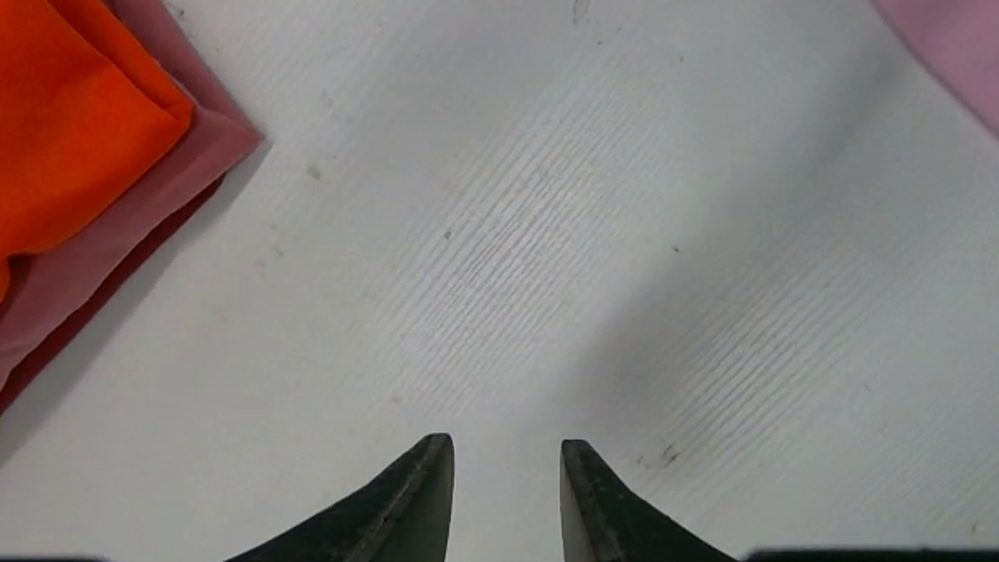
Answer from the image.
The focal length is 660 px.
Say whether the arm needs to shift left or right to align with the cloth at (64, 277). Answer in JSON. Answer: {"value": "left"}
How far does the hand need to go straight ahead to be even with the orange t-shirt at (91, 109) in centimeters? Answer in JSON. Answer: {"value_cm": 12.6}
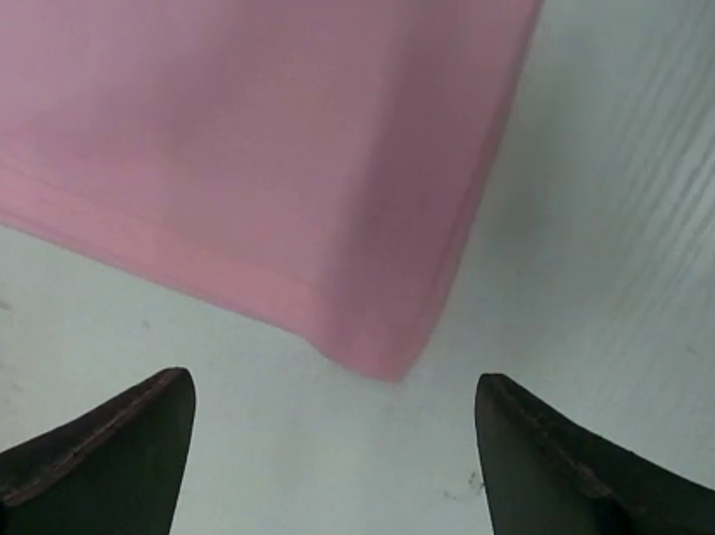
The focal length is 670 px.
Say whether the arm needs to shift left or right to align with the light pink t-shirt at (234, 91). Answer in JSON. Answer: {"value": "left"}
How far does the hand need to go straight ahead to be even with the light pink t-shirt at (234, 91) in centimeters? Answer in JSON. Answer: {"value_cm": 9.4}
